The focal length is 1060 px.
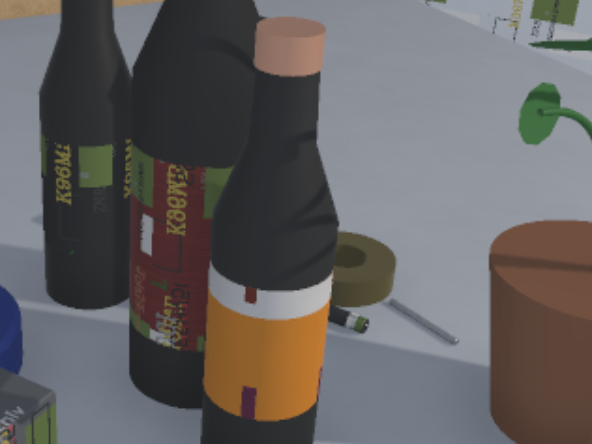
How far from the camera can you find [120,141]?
633mm

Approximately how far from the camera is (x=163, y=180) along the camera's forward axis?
533 mm

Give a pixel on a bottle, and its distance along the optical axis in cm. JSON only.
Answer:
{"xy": [270, 268], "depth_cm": 48.8}

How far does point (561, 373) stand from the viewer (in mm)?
554

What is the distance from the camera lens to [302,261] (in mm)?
490

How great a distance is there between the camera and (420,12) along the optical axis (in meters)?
1.324
